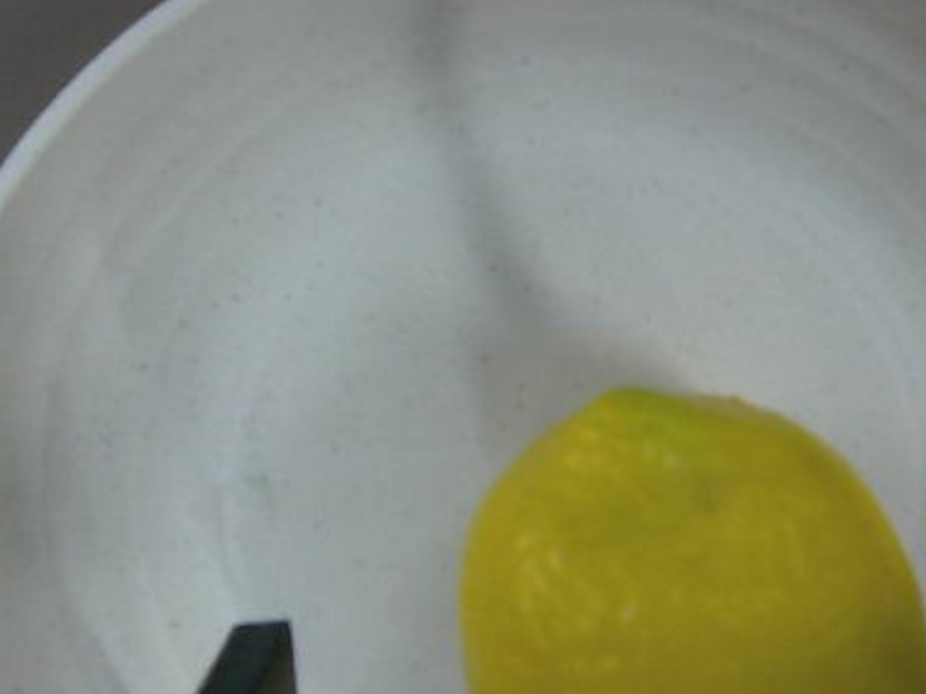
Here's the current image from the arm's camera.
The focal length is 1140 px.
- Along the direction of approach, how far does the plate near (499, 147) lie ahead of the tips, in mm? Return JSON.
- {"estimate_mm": 22}
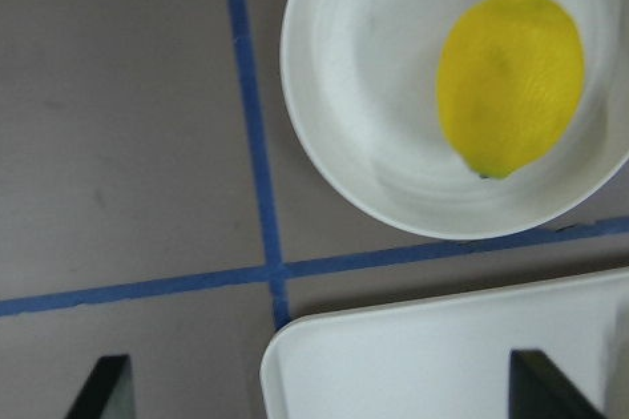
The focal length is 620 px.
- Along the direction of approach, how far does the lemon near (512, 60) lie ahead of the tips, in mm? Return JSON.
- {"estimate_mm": 128}
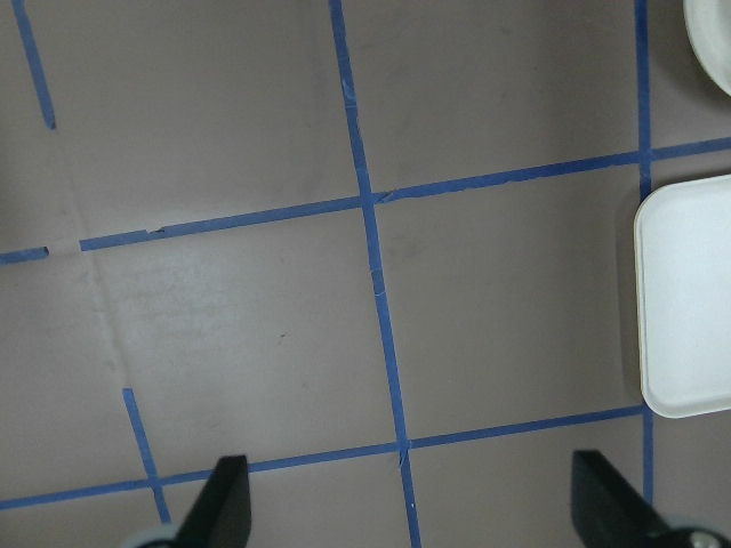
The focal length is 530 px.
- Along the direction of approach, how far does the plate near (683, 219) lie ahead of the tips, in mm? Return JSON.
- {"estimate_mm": 311}
